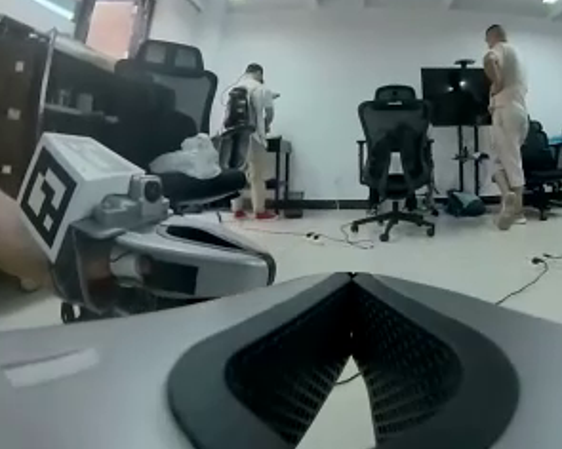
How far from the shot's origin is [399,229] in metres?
2.35

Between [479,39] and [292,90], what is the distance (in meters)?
2.67

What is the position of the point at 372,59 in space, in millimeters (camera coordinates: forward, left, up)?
(3098, -1103, 2070)

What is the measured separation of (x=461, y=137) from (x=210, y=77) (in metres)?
2.89

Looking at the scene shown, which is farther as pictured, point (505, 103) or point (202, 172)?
point (505, 103)

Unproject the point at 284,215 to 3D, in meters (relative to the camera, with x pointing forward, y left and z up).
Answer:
(3.244, -0.039, 0.091)

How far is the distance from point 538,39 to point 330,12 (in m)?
3.06

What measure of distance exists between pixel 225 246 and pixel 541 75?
4512 millimetres

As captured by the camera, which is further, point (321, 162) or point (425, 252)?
point (321, 162)

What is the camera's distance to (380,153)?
185.7cm

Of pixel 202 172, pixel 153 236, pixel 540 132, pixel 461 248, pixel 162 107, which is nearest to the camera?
pixel 153 236

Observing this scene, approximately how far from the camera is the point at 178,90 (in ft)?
4.40

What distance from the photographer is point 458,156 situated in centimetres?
278.7

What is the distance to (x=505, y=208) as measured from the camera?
74.53 inches

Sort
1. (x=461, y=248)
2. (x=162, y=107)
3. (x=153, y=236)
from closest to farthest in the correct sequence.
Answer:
1. (x=153, y=236)
2. (x=162, y=107)
3. (x=461, y=248)

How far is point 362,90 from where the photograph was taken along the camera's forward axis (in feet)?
10.54

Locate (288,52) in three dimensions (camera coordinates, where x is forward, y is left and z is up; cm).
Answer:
(338.7, -1.2, 225.1)

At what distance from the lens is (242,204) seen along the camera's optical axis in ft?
10.72

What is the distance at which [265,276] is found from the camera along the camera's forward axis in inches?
7.92

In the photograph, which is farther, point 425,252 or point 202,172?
point 425,252

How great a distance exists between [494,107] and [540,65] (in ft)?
6.71

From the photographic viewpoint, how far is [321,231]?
8.072 feet

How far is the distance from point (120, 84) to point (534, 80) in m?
4.43
